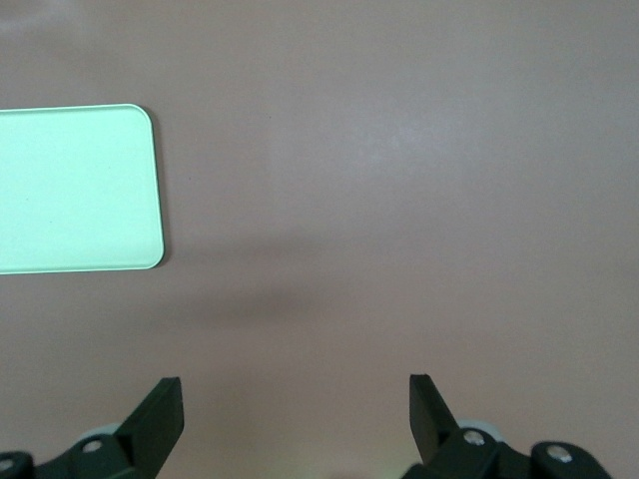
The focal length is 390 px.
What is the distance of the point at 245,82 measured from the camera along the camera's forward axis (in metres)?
0.603

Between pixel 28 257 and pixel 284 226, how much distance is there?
43.8 centimetres

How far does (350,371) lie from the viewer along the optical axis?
2.187 ft

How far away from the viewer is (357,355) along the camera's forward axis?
2.172 feet

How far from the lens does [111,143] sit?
61.9 centimetres

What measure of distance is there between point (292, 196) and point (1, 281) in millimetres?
526

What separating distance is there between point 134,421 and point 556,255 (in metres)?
0.676

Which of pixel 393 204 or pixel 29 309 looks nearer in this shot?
pixel 393 204

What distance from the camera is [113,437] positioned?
106 millimetres

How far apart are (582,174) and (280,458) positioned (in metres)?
0.706

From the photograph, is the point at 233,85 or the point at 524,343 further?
the point at 524,343

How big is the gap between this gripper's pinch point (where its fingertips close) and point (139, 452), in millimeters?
66

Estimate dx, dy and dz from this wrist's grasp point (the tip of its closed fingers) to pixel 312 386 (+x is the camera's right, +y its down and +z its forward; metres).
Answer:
(-0.007, 0.194, 0.509)

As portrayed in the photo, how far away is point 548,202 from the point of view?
616 mm

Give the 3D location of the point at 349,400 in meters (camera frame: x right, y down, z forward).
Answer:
(0.049, 0.280, 0.675)

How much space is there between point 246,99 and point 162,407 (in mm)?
557

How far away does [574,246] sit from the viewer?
0.625 metres

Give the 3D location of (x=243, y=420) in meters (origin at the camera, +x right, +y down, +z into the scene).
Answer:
(-0.141, 0.321, 0.686)

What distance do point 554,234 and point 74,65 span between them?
0.815 m

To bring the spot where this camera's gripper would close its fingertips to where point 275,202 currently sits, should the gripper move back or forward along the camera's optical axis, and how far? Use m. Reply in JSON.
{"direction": "forward", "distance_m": 0.465}

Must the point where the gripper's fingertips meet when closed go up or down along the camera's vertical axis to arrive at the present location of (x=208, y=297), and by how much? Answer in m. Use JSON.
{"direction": "down", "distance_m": 0.037}

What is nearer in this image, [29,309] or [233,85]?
[233,85]

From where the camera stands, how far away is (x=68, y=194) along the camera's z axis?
0.631 meters

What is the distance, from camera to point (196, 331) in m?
0.664

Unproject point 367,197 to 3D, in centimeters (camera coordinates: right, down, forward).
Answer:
(7.4, -7.1, 62.3)
